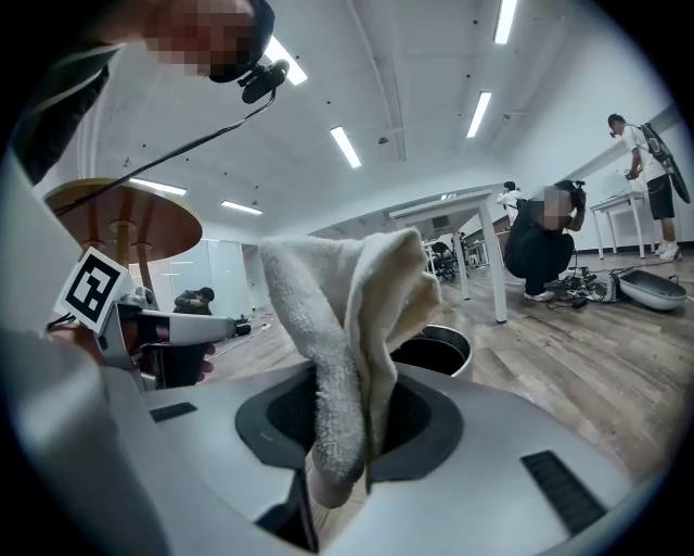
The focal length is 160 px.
* **real distance the spot at pixel column 260, row 323 to the spot at pixel column 291, row 186 (m):** 4.1
* **the spot at pixel column 338, row 179 observed depth (m):** 4.5
* **the spot at pixel column 318, row 129 depth value (m):** 2.7
* **the spot at pixel column 294, row 175 distance to camera (m):** 4.1
